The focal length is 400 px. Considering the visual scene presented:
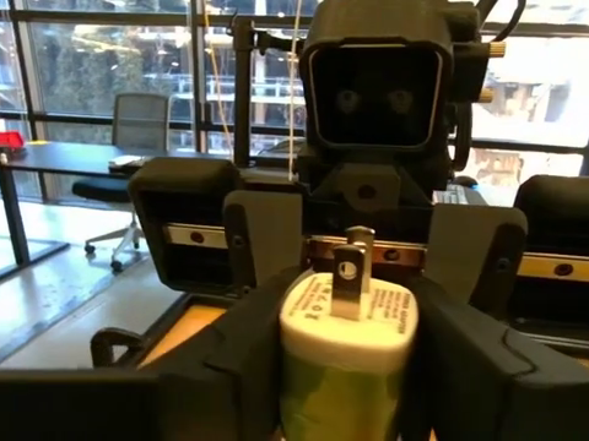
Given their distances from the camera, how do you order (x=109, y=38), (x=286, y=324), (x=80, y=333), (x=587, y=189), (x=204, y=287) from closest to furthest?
(x=286, y=324), (x=587, y=189), (x=204, y=287), (x=80, y=333), (x=109, y=38)

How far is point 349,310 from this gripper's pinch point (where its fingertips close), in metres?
0.02

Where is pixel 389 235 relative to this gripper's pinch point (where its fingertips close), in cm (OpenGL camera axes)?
(2.3, 1.4, -4.2)

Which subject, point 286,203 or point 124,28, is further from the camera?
point 124,28

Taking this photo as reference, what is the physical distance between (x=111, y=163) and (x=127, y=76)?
5.428 ft

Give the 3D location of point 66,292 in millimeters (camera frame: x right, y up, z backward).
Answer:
(-1393, -440, -2454)

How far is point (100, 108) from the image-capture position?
136.66 inches

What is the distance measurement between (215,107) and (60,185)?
5.304 ft

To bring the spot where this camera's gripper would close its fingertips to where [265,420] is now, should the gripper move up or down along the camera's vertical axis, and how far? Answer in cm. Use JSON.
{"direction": "down", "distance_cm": 2.0}

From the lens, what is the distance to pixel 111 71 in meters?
3.36

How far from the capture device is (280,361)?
87 millimetres

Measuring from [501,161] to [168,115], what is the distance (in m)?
2.62

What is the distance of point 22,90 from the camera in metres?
3.54

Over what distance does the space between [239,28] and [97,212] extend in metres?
3.13

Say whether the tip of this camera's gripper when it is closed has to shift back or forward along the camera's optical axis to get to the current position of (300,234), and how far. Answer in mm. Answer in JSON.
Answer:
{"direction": "forward", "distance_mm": 27}

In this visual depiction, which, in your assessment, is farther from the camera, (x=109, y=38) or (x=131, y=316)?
(x=109, y=38)

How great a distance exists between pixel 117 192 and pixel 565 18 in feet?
11.05

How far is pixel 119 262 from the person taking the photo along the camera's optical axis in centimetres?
282.2

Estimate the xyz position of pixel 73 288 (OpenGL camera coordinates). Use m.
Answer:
(-1.374, -0.424, -2.489)

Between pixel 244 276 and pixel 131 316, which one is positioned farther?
pixel 131 316

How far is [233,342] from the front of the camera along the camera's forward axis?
0.07 m

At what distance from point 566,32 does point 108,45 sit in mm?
3532

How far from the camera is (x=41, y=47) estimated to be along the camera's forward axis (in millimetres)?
3413

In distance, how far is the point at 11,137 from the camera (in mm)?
2266

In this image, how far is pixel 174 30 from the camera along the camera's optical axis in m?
3.15

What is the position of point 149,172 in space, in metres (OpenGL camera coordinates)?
(-0.057, 0.019, -0.158)

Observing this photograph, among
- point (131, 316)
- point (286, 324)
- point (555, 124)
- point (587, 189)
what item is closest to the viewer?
point (286, 324)
